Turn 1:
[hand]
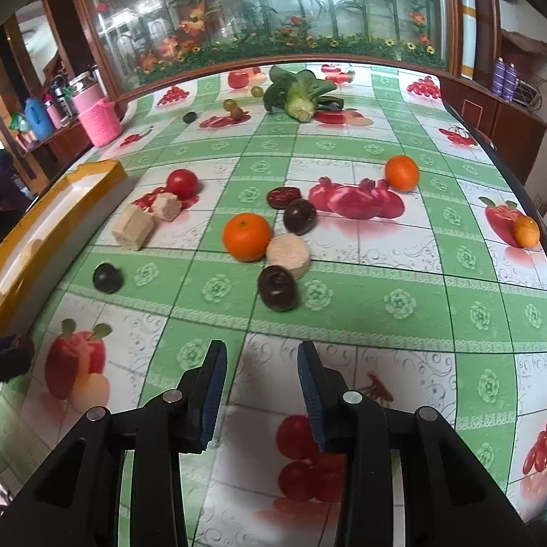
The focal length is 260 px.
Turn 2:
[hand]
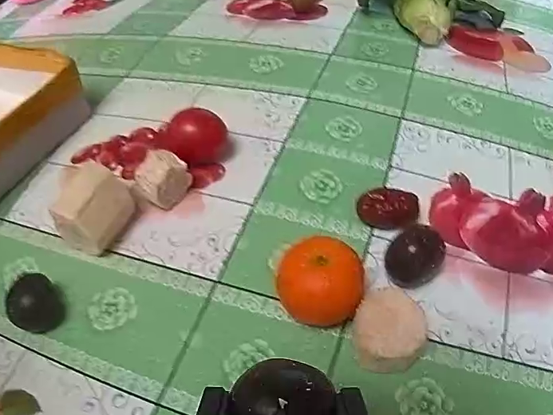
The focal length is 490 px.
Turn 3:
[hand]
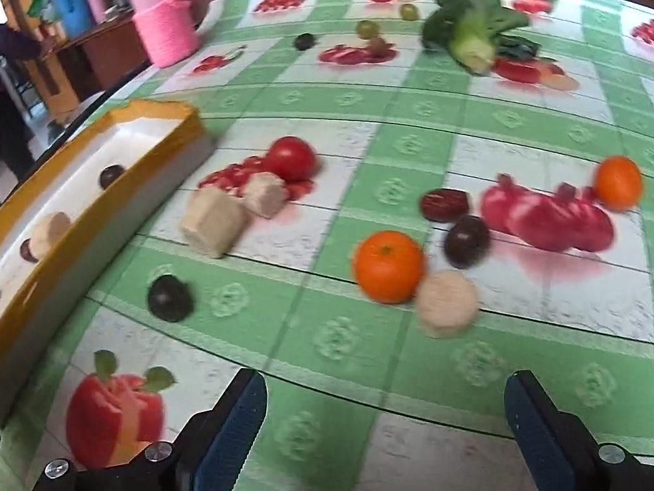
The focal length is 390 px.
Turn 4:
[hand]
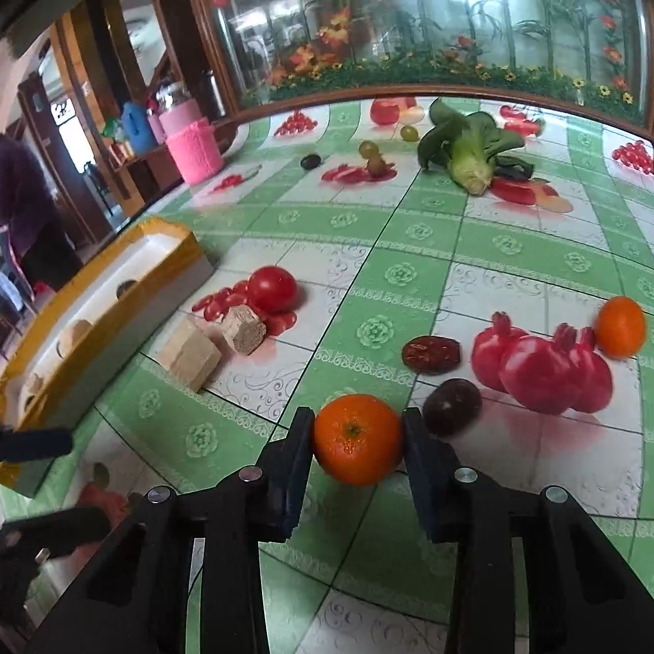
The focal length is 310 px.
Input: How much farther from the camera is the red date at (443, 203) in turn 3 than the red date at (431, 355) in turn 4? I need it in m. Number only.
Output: 0.068
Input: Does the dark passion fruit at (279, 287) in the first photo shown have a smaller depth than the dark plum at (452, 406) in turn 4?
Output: Nope
